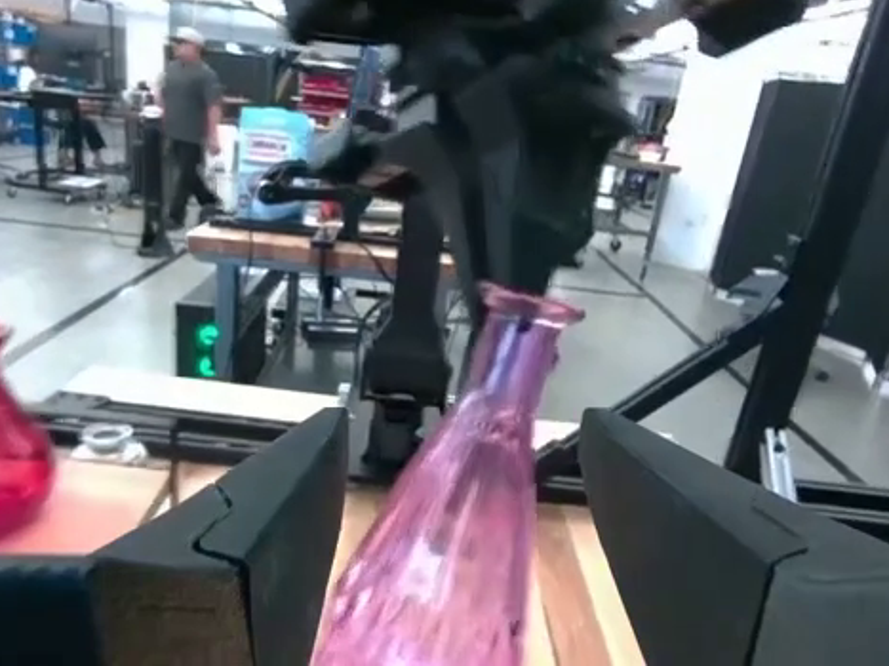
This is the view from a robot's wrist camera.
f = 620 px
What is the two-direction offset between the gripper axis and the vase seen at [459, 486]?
Right: 0.2 cm, down: 5.2 cm
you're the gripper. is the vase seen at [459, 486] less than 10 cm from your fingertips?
Yes
